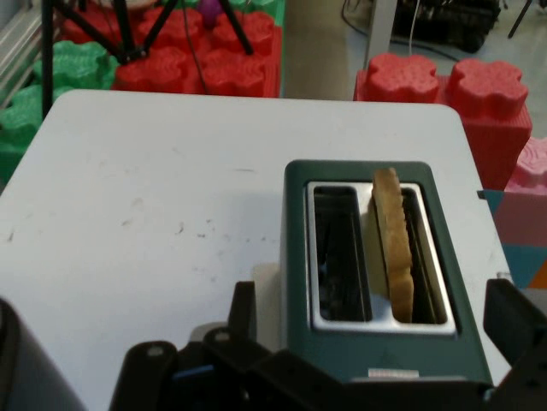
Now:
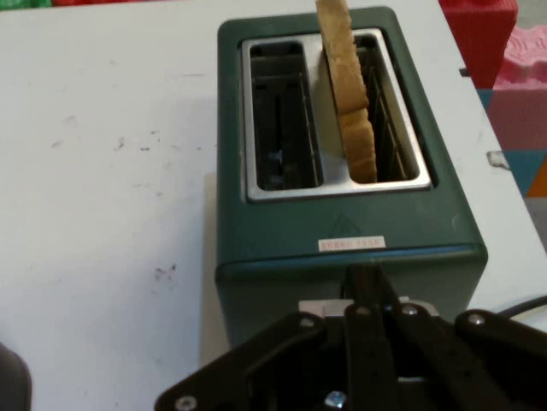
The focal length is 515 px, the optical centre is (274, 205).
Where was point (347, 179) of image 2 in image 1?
[390, 318]
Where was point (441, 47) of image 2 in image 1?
[462, 167]
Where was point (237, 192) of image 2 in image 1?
[303, 319]
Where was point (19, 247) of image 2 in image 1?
[92, 317]
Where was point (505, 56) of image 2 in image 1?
[517, 163]
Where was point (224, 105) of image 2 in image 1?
[292, 238]
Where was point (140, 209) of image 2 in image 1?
[196, 292]
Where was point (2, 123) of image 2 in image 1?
[80, 198]
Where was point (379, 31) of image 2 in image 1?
[417, 186]
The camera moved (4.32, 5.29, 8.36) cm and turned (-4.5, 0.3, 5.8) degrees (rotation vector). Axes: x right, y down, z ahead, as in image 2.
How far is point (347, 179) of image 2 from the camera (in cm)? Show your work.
Same point in image 1: (390, 318)
Lens distortion: small
With the camera's turn undone = (390, 318) rotated by (4.5, -0.3, -5.8) degrees = (394, 264)
Disparity in y = 264 - 179 = 85 px
Pixels from centre = 264 - 205 = 59 px
Depth = (focal length · move down - pixels from centre · move ahead) / disparity = (515 · 5.29 - 59 · 8.36) / 85 = (2724.35 - 493.24) / 85 = 2231.11 / 85 = 26.2 cm
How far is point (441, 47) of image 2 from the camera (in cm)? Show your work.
Same point in image 1: (462, 167)
Lens distortion: small
With the camera's turn undone = (462, 167) rotated by (4.5, -0.3, -5.8) degrees = (454, 107)
Disparity in y = 107 - 47 = 60 px
Pixels from centre = 107 - 205 = -98 px
Depth = (focal length · move down - pixels from centre · move ahead) / disparity = (515 · 5.29 - (-98) · 8.36) / 60 = (2724.35 - (-819.28)) / 60 = 3543.63 / 60 = 59.1 cm
